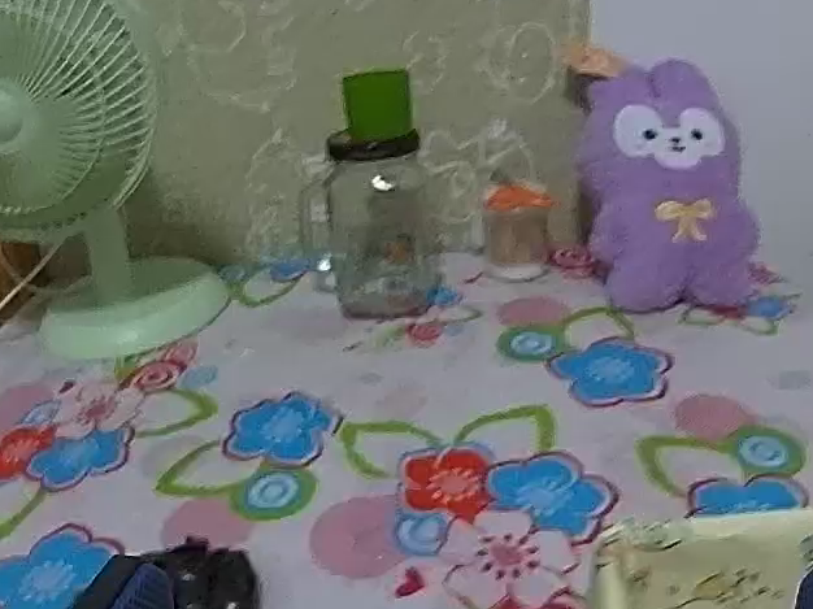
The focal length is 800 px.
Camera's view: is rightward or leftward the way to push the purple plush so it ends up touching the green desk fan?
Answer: leftward
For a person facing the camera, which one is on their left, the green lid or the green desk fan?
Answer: the green lid
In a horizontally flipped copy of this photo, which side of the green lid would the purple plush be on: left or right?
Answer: left
